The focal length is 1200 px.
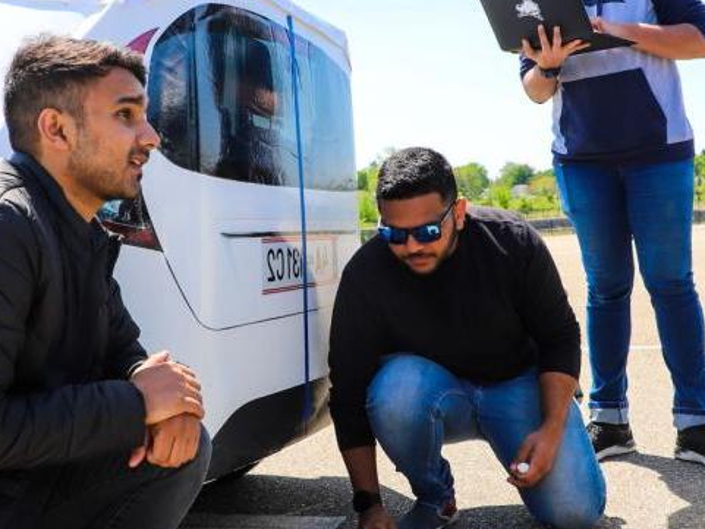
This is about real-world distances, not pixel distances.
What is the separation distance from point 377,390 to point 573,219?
1.22 metres

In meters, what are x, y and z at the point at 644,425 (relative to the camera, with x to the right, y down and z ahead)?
(1.17, 0.65, 4.85)

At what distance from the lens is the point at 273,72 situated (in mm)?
3276

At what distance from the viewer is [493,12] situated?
156 inches

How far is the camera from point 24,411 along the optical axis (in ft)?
6.19

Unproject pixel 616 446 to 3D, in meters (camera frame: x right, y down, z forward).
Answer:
(0.93, 0.64, 4.26)

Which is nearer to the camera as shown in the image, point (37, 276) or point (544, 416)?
point (37, 276)

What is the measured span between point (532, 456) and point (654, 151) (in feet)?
4.21

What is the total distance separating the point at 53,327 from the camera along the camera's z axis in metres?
2.00

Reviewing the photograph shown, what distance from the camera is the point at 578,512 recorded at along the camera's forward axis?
3304mm

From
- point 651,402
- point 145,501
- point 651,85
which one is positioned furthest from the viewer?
point 651,402

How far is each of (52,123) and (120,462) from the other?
666mm

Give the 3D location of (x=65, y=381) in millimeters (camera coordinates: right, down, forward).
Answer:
(-507, 207, 2104)

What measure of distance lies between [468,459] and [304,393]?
134 centimetres

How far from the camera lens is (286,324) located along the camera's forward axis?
3.22m

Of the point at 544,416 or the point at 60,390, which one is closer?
the point at 60,390

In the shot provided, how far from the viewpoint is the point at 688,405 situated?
4.05 m

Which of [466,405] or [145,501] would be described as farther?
[466,405]

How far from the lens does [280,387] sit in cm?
317

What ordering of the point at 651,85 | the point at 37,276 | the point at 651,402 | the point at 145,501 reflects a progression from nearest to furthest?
1. the point at 37,276
2. the point at 145,501
3. the point at 651,85
4. the point at 651,402

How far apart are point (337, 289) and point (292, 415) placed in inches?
16.5

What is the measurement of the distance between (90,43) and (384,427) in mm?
1561

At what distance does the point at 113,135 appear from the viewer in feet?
6.92
